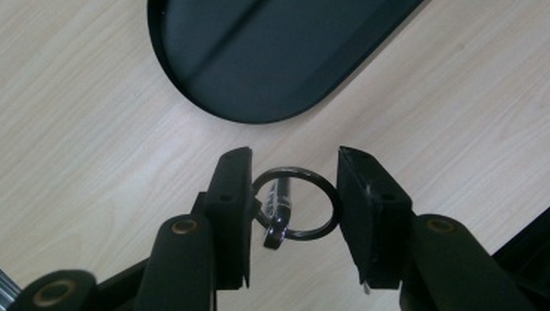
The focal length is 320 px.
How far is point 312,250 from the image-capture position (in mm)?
273

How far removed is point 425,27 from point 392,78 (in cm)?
4.6

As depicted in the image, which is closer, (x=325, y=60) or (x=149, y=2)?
(x=149, y=2)

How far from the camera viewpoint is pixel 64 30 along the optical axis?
0.25m

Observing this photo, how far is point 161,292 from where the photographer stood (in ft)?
0.17

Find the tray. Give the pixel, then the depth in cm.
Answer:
(173, 51), 25.0 cm

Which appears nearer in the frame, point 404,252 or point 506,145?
point 404,252

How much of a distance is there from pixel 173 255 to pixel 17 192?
28.1 centimetres

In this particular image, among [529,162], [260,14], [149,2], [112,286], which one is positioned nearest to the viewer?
[112,286]

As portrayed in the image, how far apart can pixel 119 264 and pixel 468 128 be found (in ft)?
1.02

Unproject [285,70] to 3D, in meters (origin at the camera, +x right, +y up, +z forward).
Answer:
(0.008, 0.067, 0.256)

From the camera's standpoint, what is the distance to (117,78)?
253 mm

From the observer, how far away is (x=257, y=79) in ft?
0.84

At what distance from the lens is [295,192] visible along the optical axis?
0.875 feet

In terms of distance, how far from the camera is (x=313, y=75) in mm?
257

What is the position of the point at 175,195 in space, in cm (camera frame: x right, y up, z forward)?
(-8.3, -3.3, 26.4)

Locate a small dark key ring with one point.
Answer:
(321,191)

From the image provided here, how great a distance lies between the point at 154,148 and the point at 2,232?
152mm

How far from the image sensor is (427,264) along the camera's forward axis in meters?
0.06
